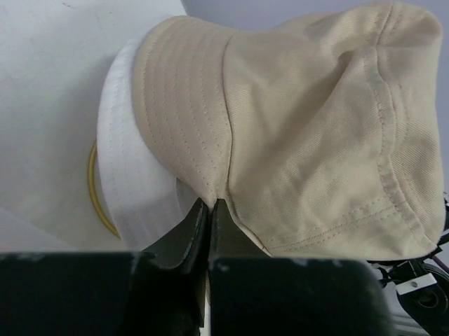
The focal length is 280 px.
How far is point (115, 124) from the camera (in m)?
0.148
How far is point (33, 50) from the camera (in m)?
0.218
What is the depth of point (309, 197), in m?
0.141
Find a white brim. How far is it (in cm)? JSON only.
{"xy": [147, 201], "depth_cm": 14.8}
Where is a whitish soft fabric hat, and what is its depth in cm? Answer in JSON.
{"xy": [302, 122], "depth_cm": 15.7}
